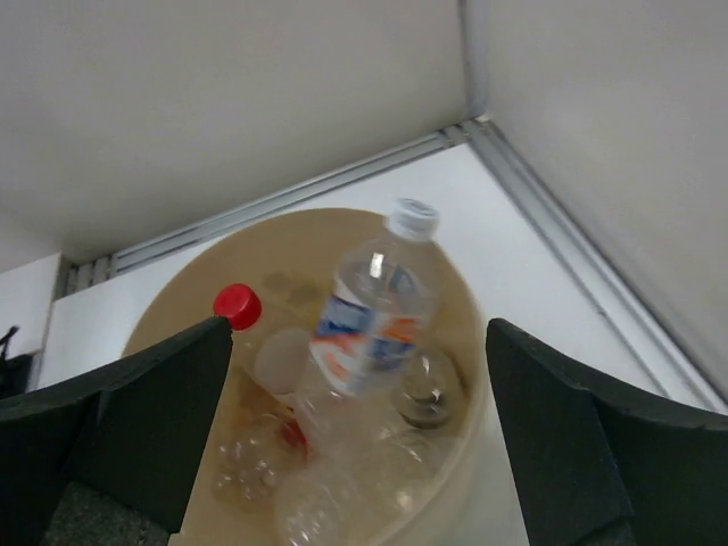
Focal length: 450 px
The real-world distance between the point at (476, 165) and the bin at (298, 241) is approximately 41.2 centimetres.
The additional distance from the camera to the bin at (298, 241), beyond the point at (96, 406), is 26.7 centimetres.
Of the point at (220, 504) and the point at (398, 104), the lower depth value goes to the point at (220, 504).
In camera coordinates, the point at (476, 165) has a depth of 67.1 centimetres.
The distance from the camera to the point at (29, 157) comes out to 60.8 centimetres.
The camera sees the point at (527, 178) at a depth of 63.8 centimetres.
